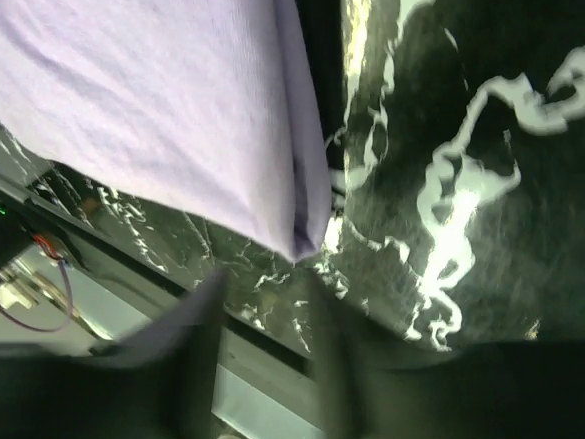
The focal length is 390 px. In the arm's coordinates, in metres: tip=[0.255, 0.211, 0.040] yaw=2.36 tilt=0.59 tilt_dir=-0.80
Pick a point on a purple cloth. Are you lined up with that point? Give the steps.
Purple cloth: pixel (168, 89)
Spot straight below the gripper: (289, 243)
Gap right in the picture ≈ -0.059 m
Gap up in the picture ≈ 0.047 m
Picture right, in the arm's axes = (cos(yaw), sin(yaw)) = (cos(2.36), sin(2.36)) = (-0.710, 0.704)
Picture up, in the arm's axes = (-sin(yaw), cos(yaw)) = (-0.704, -0.710)
Move = gap right · picture right + gap up · picture up = -0.059 · (-0.710, 0.704) + 0.047 · (-0.704, -0.710) = (0.009, -0.075) m
Target = tip + move = (0.255, 0.211) + (0.009, -0.075) = (0.264, 0.136) m
Length of the move = √(0.009² + (-0.075)²) = 0.076 m
Lined up (within 0.02 m)? 0.076 ≥ 0.02, so no
